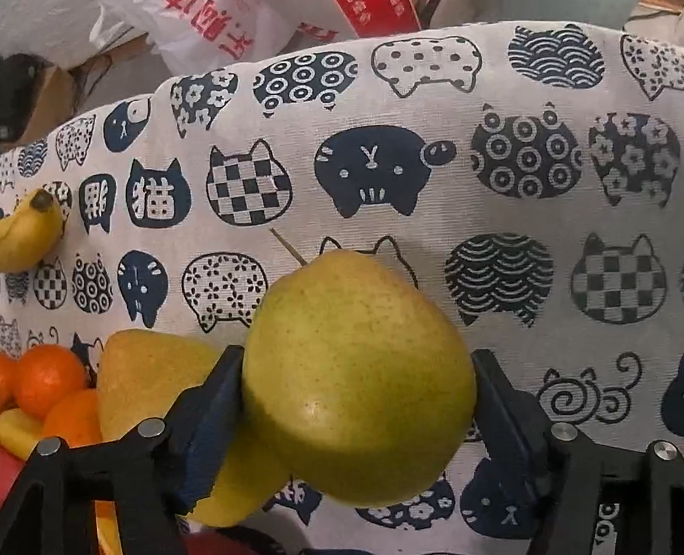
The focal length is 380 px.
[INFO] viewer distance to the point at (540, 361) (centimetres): 12.3
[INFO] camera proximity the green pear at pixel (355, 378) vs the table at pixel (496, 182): green pear
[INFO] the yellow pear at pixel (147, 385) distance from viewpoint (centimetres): 10.5
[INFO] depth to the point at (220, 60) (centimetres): 51.9
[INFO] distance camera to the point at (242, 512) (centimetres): 10.8
